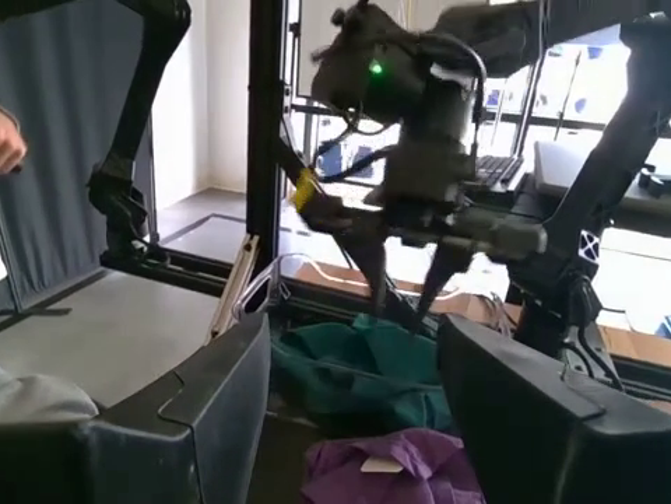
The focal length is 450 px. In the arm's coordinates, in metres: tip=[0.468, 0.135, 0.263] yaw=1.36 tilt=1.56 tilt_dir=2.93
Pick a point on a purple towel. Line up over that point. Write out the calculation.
Purple towel: at (434, 480)
Where the gripper would land: below the picture
Gap right in the picture ≈ 0.097 m
Gap up in the picture ≈ 0.163 m
Picture right, in the arm's axes = (cos(yaw), sin(yaw)) = (cos(1.36), sin(1.36)) = (0.209, 0.978)
Picture up, in the arm's axes = (-sin(yaw), cos(yaw)) = (-0.978, 0.209)
Move = gap right × picture right + gap up × picture up = 0.097 × (0.209, 0.978) + 0.163 × (-0.978, 0.209) = (-0.139, 0.129) m
Target = tip + move = (0.468, 0.135) + (-0.139, 0.129) = (0.329, 0.264) m
Length of the move = √((-0.139)² + 0.129²) = 0.190 m
Lined up before moving (within 0.02 m)? 0.190 ≥ 0.02, so no
